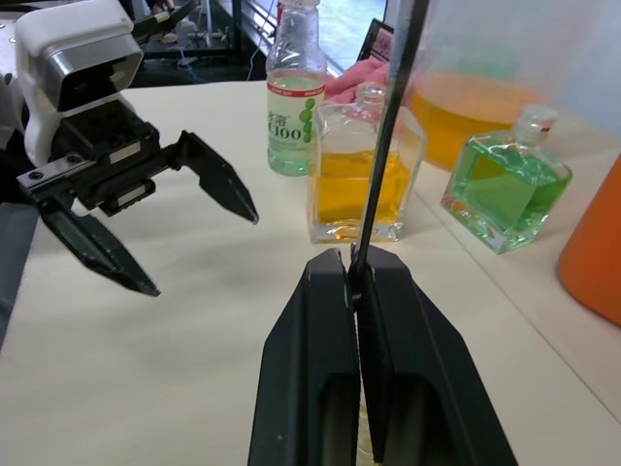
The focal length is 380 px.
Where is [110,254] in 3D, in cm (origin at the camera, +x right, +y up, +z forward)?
(-9.5, -1.1, 18.0)

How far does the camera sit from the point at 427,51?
46.8 centimetres

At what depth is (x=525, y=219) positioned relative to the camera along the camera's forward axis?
366 mm

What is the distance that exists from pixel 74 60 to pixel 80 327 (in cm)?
20.0

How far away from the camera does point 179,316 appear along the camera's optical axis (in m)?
0.292

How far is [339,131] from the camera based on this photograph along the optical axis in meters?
0.322

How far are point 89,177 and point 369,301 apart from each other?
0.620 ft

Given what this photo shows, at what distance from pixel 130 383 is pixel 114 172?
0.139m

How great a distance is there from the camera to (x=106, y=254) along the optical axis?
0.181 meters

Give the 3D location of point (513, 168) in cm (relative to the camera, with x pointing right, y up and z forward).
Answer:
(19.1, 5.8, 35.2)

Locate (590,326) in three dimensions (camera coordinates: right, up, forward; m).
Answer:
(0.239, -0.081, 0.319)

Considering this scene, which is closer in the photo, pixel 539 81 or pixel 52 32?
pixel 52 32

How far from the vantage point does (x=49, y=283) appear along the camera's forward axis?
0.998 ft

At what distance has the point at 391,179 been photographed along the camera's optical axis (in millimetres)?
337

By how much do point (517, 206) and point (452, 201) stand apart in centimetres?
7.3

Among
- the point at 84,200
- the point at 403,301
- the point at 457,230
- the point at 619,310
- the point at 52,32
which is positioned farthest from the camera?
the point at 457,230

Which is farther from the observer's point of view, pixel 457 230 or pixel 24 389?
pixel 457 230

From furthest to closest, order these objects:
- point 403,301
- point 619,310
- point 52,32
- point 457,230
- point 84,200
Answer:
point 457,230 > point 619,310 > point 84,200 > point 52,32 > point 403,301

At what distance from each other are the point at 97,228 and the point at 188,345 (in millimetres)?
123

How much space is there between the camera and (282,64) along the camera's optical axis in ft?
1.263

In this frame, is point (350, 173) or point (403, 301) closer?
point (403, 301)

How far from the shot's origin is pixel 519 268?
1.209 ft

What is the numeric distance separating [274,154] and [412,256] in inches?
7.78
